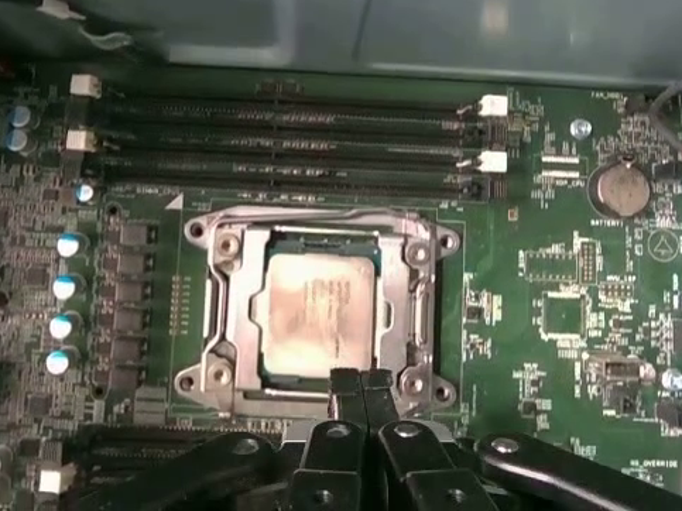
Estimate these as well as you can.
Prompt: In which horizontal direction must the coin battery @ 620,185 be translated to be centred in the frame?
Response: left

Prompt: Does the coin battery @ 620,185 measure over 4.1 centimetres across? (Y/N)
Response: N

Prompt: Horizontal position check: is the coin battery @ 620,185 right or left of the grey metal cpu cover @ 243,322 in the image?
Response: right

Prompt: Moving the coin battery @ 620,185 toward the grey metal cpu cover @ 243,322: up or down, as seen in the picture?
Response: down

